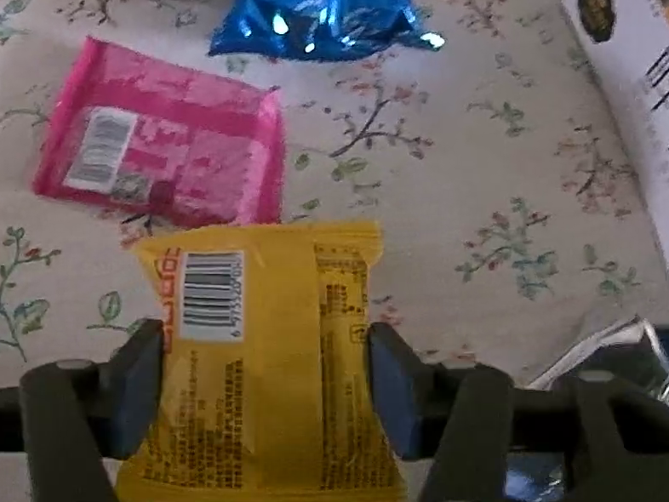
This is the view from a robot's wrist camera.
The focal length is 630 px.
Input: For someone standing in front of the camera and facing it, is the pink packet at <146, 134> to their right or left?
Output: Right
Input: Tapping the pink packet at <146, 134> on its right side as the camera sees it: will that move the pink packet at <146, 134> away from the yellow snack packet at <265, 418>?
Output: Yes
